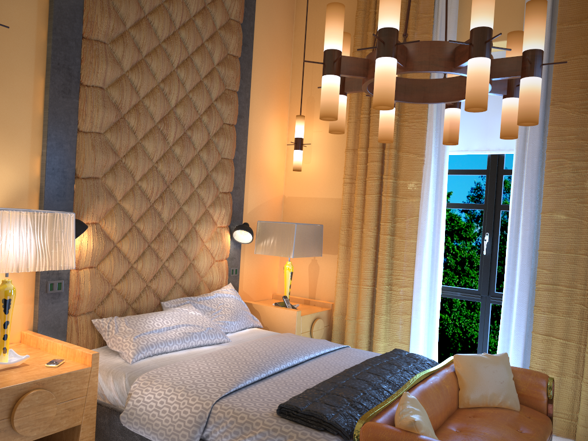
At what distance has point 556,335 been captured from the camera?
3743mm

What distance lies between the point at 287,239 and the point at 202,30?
1.82 metres

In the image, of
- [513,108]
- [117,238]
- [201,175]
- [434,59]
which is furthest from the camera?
[201,175]

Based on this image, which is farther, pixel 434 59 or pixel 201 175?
pixel 201 175

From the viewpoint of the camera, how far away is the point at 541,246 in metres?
3.80

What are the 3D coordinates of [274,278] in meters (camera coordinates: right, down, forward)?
(-0.20, 0.48, 5.22)

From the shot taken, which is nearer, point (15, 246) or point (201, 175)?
point (15, 246)

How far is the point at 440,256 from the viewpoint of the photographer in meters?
4.27

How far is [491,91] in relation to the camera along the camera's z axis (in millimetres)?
2559

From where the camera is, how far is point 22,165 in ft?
9.80

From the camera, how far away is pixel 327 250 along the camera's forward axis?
16.3ft

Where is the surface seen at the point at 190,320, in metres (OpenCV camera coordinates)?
(-0.73, 0.63, 3.61)

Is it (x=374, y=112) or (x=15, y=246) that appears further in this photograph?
(x=374, y=112)

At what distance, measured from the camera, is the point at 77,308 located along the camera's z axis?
3.26m

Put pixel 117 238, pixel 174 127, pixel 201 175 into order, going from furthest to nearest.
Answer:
1. pixel 201 175
2. pixel 174 127
3. pixel 117 238

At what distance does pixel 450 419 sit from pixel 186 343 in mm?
1711

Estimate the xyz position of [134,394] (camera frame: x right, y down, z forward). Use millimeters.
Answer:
(-857, 876, 2727)

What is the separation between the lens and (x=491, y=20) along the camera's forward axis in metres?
1.99

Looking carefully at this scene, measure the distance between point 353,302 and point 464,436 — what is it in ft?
6.65

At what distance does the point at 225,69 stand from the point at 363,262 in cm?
203

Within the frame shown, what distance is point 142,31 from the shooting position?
139 inches

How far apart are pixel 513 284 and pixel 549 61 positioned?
1715 mm

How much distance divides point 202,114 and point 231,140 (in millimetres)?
359
